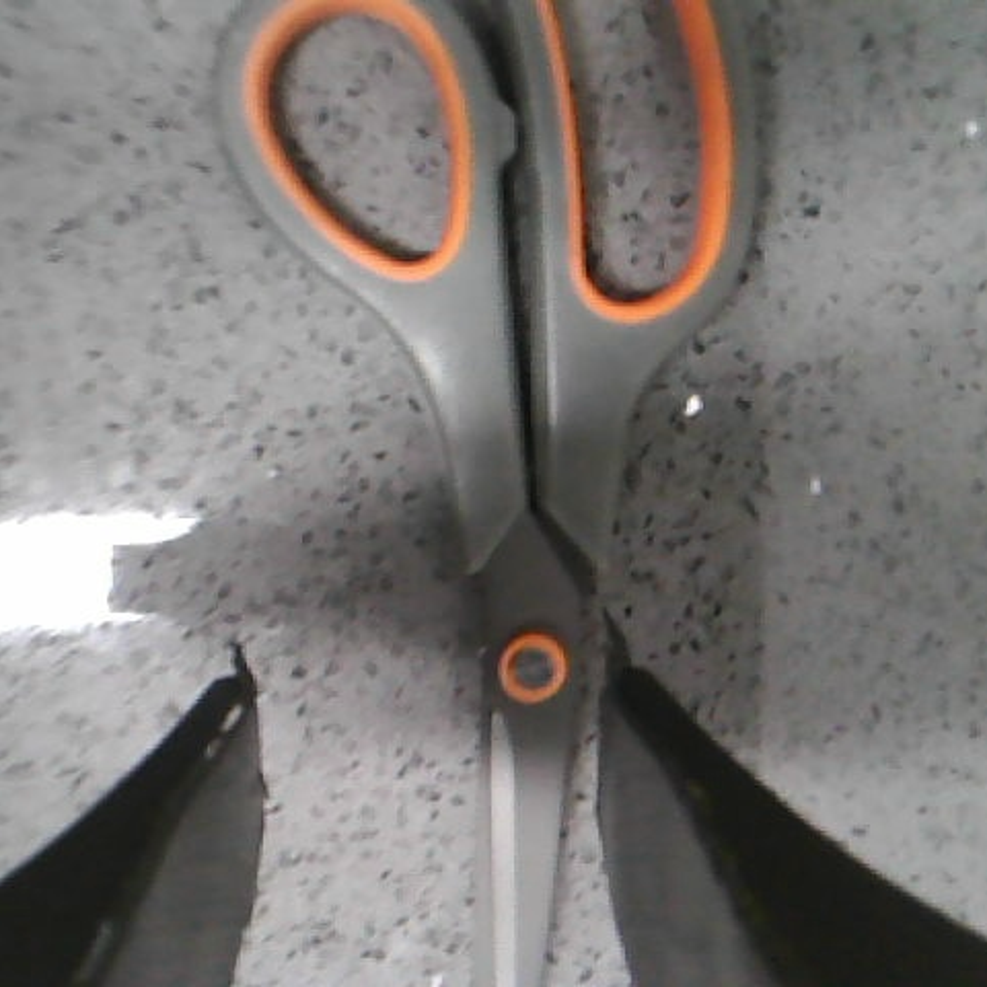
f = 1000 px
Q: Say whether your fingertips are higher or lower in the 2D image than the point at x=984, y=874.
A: Higher
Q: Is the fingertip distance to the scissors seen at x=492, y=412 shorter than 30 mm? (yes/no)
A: No
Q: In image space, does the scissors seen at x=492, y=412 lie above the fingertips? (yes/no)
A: Yes
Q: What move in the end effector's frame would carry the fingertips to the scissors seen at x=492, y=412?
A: Right: 9 mm, up: 26 mm, forward: 46 mm
